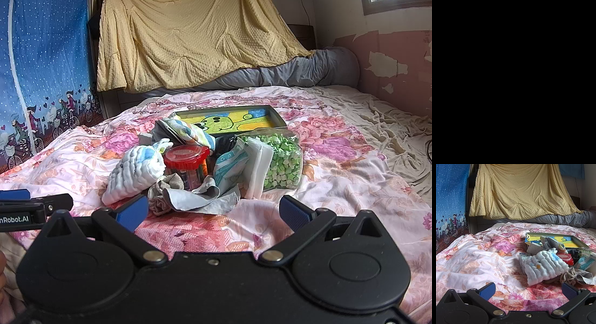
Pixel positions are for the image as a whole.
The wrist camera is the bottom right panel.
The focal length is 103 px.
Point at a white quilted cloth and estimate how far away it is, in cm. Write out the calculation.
Location: (545, 265)
Endpoints: (525, 272), (561, 259)
Size in pixels = √((561 - 525)² + (272 - 259)²) = 38 px
Real size ≈ 11.2 cm
Distance from the camera = focal length × real size / size in pixels = 103 × 11.2 / 38 = 30.4 cm
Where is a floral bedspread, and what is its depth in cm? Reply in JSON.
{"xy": [472, 262], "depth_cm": 27.4}
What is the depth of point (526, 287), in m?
0.276
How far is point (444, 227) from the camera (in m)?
0.743
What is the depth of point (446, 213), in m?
0.731
